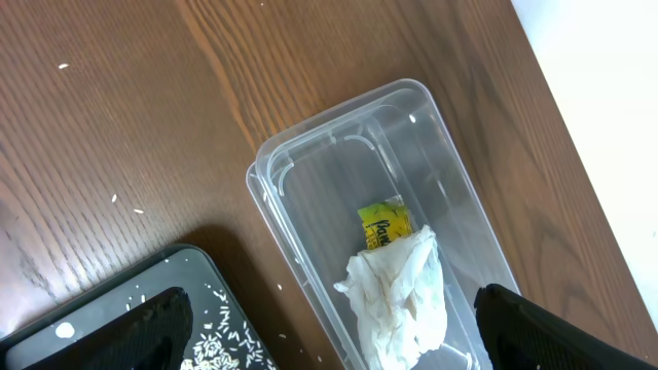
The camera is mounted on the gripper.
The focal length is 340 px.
Find the real distance, not the image one, between the surface at 541,164 and the surface at 253,93. Answer: Roughly 34.4 cm in a straight line.
Now find how far the surface at 284,312 is from the surface at 219,207. Answer: Roughly 11.5 cm.
What's the camera's distance to the surface at 541,164? Answer: Close to 40.0 cm.
Could you check if the surface at 297,127 is closer to the camera than 25 cm? Reply YES or NO. Answer: NO
Using depth, how far is the surface at 244,329 from the surface at 297,127? Answer: 19.0 cm or so.
is the surface at 219,207 closer than 20 cm to the camera
Reply YES or NO. Answer: NO
